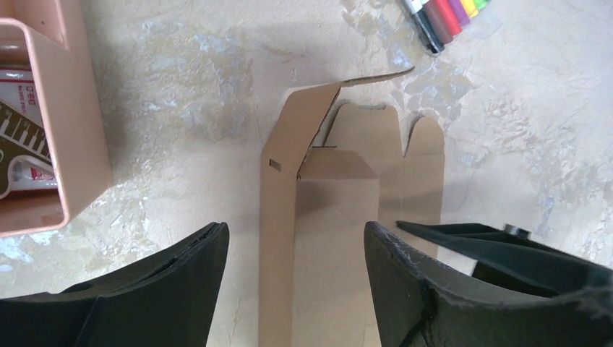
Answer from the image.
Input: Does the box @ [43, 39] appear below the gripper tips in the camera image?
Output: No
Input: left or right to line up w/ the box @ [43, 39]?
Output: Left
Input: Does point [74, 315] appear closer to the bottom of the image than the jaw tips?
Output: Yes
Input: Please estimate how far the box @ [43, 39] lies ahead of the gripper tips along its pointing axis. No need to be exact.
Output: 2 in
